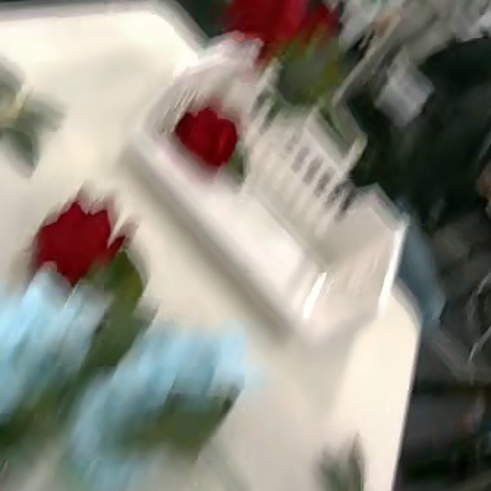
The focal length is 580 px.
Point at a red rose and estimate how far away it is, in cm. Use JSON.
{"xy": [213, 141], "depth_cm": 74.4}
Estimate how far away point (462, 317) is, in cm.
357.5
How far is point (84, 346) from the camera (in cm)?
38.1
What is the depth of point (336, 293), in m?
0.781
